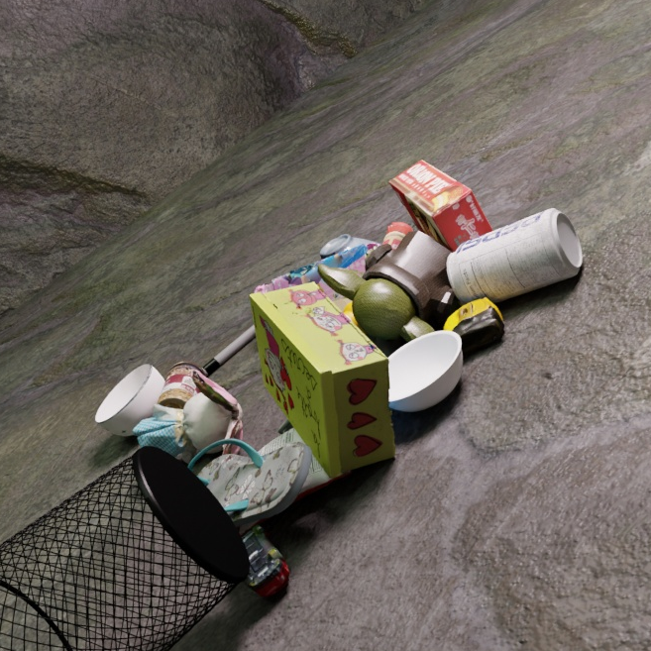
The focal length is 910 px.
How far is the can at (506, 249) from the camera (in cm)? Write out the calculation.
Opposite edges: (449, 283), (578, 236)
True size ~ 15.3 cm
Apparent size = sqrt((578 - 449)**2 + (283 - 236)**2) = 137 px
Depth = focal length * true size / apparent size = 910 * 15.3 / 137 = 101.6 cm
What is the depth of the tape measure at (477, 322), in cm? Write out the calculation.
Opposite edges: (443, 329), (495, 304)
True size ~ 6.4 cm
Apparent size = sqrt((495 - 443)**2 + (329 - 304)**2) = 58 px
Depth = focal length * true size / apparent size = 910 * 6.4 / 58 = 100.4 cm
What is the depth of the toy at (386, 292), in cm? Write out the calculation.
Opposite edges: (336, 292), (450, 251)
True size ~ 14.2 cm
Apparent size = sqrt((450 - 336)**2 + (292 - 251)**2) = 121 px
Depth = focal length * true size / apparent size = 910 * 14.2 / 121 = 106.8 cm
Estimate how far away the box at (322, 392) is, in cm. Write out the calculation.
Opposite edges: (309, 283), (344, 474)
True size ~ 20.2 cm
Apparent size = sqrt((344 - 309)**2 + (474 - 283)**2) = 194 px
Depth = focal length * true size / apparent size = 910 * 20.2 / 194 = 94.8 cm
